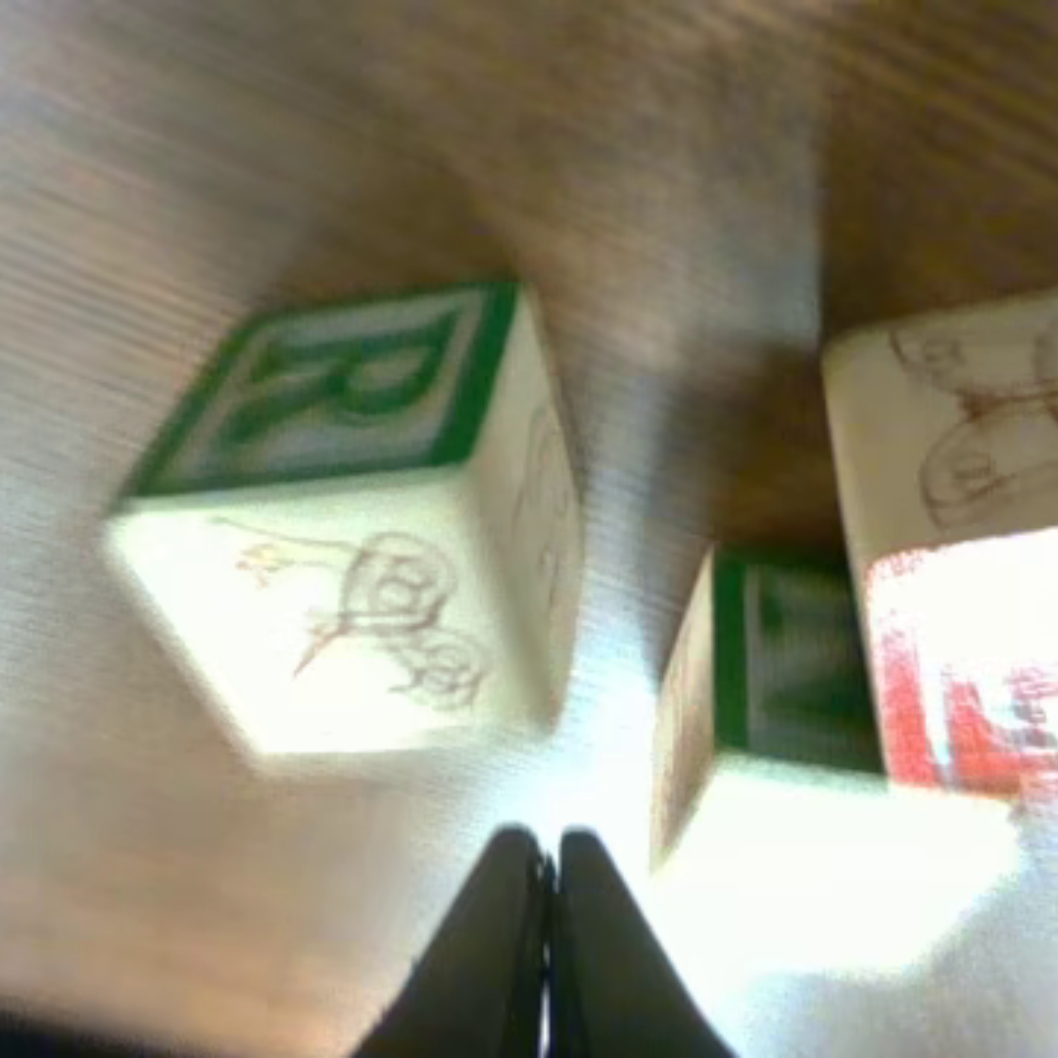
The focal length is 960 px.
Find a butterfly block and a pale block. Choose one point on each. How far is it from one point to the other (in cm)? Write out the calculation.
Butterfly block: pixel (345, 530), depth ≈ 6.9 cm
Pale block: pixel (827, 871), depth ≈ 9.2 cm
Difference in the image plane ≈ 5.3 cm
Depth difference = 9.2 - 6.9 = 2.3 cm
Total distance = sqrt(difference in the image plane^2 + depth difference^2) = sqrt(5.3^2 + 2.3^2) = 5.8 cm
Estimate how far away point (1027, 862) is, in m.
0.139
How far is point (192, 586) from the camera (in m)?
0.074
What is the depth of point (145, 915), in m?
0.189
